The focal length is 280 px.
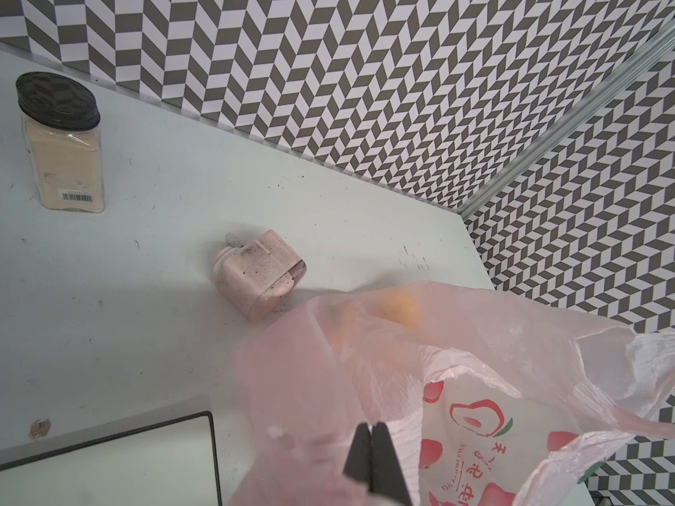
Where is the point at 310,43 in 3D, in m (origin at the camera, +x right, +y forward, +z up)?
(-0.034, 0.434, 0.279)

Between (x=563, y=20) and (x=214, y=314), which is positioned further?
(x=563, y=20)

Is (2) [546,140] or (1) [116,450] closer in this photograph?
(1) [116,450]

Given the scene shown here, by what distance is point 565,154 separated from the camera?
66.1 cm

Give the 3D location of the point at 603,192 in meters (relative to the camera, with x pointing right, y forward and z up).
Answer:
(0.596, 0.590, 0.130)

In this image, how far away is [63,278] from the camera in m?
0.273

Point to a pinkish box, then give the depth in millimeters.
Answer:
(260, 274), 310 millimeters

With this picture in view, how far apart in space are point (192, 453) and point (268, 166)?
380mm

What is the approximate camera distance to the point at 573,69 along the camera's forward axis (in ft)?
1.809

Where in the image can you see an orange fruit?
[402, 309]

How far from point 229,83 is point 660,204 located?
0.813 m

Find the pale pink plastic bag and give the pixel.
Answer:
[498, 394]

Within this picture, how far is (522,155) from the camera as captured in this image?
28.28 inches

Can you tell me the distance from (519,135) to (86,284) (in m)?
0.826

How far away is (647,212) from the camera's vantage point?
0.525m

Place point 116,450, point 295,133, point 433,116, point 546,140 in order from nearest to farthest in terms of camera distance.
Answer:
1. point 116,450
2. point 295,133
3. point 433,116
4. point 546,140

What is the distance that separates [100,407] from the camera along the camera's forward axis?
23.7 cm

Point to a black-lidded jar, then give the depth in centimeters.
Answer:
[62, 144], 25.2 centimeters

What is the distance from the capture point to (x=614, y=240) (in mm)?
564

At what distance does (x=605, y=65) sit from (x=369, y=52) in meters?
0.508

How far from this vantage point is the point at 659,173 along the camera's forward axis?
1.699 ft
